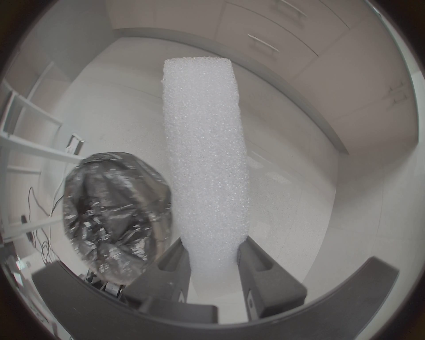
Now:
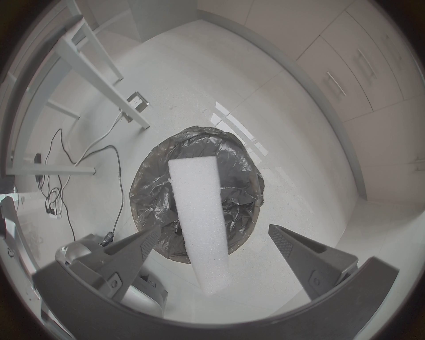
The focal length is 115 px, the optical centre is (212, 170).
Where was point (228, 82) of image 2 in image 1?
[149, 89]
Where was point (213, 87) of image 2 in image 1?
[134, 101]
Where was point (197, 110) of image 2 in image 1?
[124, 130]
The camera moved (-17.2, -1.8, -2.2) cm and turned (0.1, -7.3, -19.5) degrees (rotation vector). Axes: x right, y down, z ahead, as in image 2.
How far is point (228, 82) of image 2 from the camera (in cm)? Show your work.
Match in image 1: (149, 89)
Lens distortion: too large to triangulate
Estimated depth ≈ 45.6 cm
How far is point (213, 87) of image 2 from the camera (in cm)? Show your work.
Match in image 1: (134, 101)
Lens distortion: too large to triangulate
Estimated depth ≈ 44.7 cm
